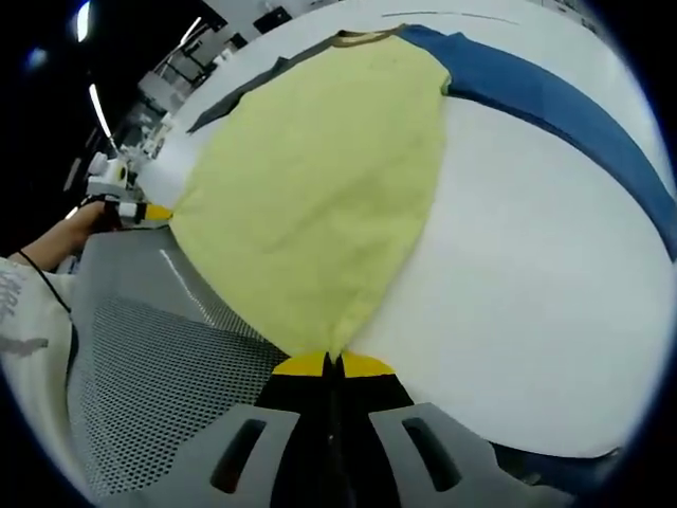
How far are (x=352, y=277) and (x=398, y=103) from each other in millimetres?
144

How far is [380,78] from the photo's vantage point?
164mm

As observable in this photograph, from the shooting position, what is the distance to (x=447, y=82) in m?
0.132

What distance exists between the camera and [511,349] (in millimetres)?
78

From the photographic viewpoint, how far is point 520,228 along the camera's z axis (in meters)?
0.092

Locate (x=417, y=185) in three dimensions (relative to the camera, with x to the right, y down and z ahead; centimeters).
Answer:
(5.2, -4.3, 12.8)

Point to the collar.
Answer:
(366,37)

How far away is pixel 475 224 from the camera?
10.6 centimetres

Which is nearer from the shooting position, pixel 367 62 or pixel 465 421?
pixel 465 421

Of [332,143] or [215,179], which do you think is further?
[215,179]

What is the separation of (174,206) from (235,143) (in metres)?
0.169

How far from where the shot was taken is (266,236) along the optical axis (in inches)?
6.71

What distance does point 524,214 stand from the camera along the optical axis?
0.302 feet

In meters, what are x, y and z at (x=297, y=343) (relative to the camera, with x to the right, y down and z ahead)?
(-0.023, 0.056, 0.133)

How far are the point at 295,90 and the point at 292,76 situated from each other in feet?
0.222

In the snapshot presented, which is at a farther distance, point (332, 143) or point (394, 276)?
point (332, 143)

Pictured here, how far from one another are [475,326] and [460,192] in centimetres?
7.7

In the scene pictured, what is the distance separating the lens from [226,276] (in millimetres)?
183
